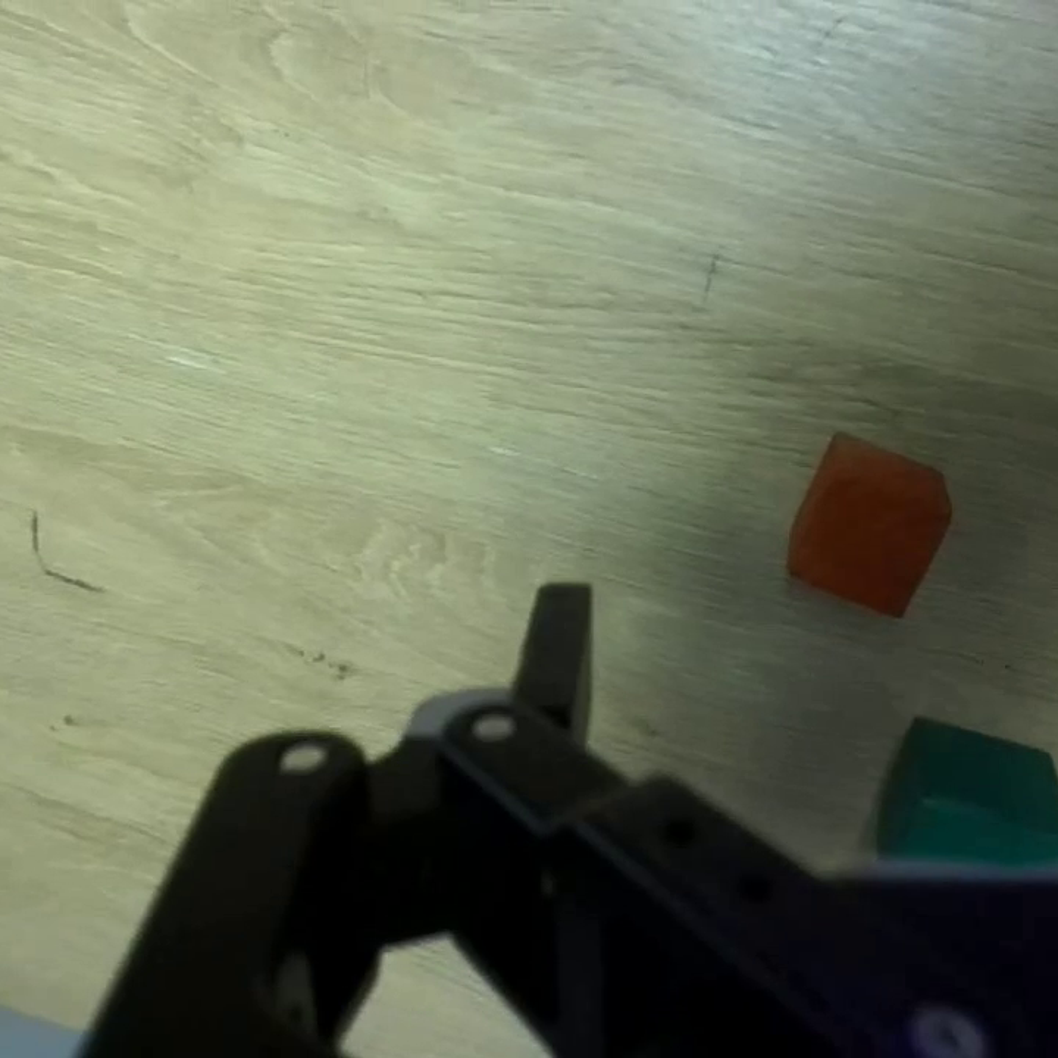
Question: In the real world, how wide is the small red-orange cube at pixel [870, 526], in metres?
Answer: About 0.045 m across.

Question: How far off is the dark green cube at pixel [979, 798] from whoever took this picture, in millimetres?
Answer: Its depth is about 356 mm.

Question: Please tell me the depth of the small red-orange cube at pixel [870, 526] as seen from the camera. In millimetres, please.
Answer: Roughly 337 mm.

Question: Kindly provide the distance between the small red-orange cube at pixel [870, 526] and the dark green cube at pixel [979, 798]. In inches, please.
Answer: I get 3.9 in.

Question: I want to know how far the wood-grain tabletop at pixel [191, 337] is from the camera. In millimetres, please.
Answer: 384 mm, roughly.

